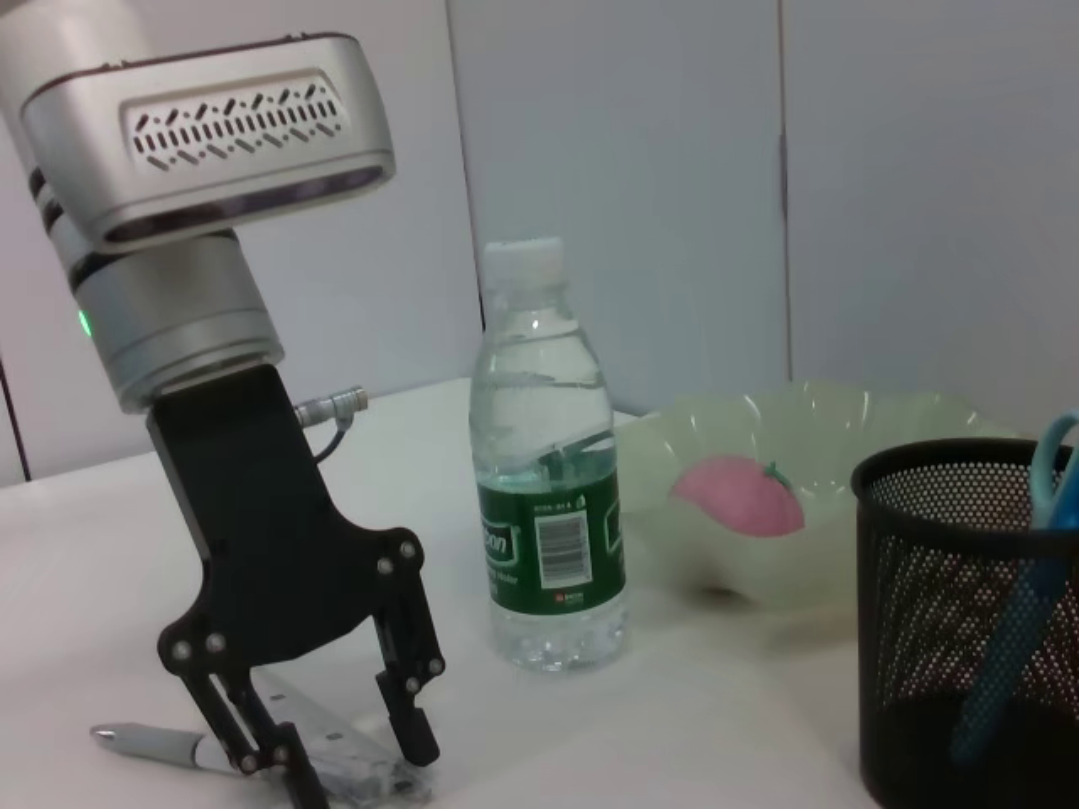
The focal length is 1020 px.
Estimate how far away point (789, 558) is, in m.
0.413
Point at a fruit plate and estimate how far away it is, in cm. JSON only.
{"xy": [811, 428], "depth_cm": 58.6}
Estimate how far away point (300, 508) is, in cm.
31.1
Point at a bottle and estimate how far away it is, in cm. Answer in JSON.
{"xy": [542, 420], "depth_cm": 39.9}
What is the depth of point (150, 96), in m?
0.258
